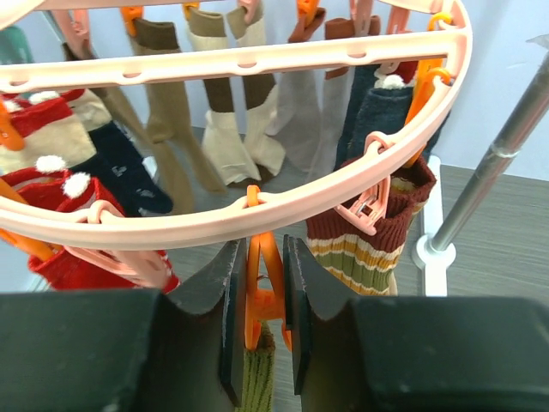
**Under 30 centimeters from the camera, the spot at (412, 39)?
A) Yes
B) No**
A)

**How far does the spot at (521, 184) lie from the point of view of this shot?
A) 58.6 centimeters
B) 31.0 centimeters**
A)

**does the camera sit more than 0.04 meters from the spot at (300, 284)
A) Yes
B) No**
A)

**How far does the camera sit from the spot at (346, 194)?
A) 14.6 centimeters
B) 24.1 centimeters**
A)

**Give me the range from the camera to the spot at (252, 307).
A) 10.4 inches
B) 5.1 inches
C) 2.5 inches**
B)

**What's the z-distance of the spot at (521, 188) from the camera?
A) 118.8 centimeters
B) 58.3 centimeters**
B)

